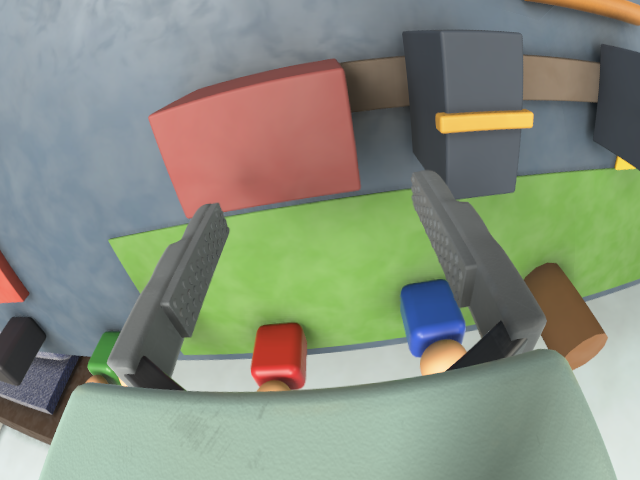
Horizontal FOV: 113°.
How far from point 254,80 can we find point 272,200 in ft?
0.232

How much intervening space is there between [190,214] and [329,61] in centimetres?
13.3

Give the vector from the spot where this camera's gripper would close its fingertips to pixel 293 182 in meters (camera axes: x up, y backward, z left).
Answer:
(0.016, -0.045, 0.013)

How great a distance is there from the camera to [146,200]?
29.7cm

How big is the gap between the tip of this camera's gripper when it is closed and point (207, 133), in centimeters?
7.7

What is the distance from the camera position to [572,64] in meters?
0.196

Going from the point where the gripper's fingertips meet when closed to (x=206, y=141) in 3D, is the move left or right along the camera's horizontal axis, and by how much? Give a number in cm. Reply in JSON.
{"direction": "left", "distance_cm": 6.0}

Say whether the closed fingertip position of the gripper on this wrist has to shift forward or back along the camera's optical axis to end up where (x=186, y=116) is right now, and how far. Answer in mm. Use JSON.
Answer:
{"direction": "forward", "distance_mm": 21}

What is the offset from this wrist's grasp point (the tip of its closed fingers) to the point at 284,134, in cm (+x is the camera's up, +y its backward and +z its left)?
(3.9, -2.9, 1.7)

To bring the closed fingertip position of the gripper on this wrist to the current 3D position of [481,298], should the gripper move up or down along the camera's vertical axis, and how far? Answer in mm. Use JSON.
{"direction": "down", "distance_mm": 31}

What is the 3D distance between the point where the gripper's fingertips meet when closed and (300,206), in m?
0.166

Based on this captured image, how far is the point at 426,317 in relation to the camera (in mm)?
307

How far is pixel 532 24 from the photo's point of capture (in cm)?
19.3

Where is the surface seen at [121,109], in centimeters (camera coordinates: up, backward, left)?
(11.9, -24.1, 18.1)

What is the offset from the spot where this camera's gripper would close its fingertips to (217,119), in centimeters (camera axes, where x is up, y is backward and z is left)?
(4.8, -2.3, 5.2)

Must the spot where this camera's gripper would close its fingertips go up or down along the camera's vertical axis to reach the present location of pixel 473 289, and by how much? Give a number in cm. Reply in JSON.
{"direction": "down", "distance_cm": 2.9}

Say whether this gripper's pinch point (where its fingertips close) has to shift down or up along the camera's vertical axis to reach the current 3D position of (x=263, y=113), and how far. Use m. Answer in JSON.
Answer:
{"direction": "up", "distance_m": 0.049}

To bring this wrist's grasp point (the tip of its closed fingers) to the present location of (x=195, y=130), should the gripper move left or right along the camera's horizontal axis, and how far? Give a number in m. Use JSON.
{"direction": "left", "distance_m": 0.066}

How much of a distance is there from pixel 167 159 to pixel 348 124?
0.341 feet

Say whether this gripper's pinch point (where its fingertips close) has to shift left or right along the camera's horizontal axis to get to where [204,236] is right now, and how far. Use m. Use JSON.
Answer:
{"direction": "left", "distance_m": 0.041}
